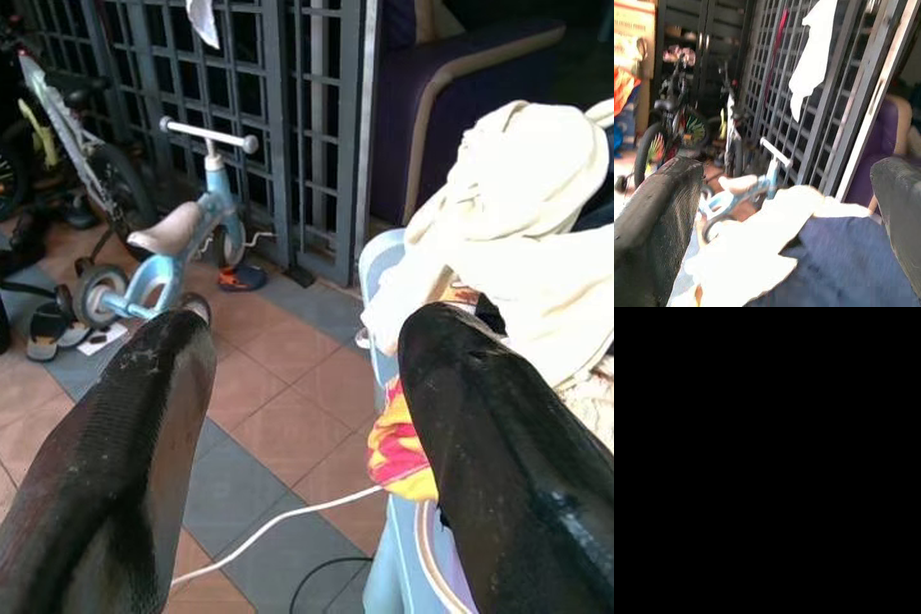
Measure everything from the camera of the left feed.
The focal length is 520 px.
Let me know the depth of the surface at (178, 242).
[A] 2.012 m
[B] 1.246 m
B
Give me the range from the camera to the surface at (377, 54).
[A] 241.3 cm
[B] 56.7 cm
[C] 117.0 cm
C
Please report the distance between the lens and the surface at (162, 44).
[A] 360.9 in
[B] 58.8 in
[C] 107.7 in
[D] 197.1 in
B
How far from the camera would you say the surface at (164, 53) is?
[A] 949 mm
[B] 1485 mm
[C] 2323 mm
B
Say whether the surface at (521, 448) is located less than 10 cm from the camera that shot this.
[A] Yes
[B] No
A
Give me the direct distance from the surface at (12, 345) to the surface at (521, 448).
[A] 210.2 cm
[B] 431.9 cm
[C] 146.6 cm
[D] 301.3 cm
C
